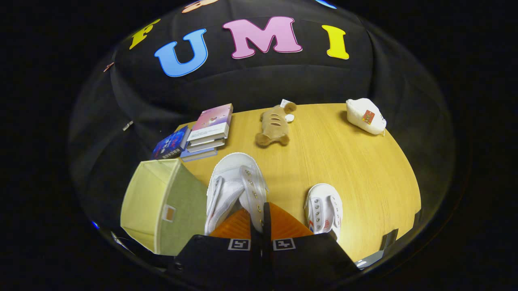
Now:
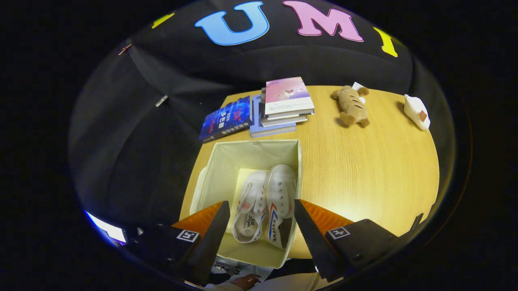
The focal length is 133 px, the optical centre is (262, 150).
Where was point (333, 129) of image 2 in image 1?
[251, 151]
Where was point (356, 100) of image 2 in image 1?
[277, 118]
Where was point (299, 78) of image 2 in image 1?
[229, 105]
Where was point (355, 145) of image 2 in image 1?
[271, 164]
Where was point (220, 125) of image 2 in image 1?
[162, 151]
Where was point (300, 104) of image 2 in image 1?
[214, 130]
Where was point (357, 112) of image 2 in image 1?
[272, 130]
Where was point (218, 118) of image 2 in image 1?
[163, 145]
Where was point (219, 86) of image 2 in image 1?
[174, 114]
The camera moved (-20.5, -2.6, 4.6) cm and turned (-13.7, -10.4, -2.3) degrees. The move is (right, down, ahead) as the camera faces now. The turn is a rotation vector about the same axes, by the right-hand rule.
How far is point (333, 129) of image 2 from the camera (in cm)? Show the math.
Same point in image 1: (251, 151)
Lens distortion: too large to triangulate
Depth ≈ 41.6 cm
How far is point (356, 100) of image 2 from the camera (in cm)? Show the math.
Same point in image 1: (277, 118)
Lens distortion: too large to triangulate
Depth ≈ 36.8 cm
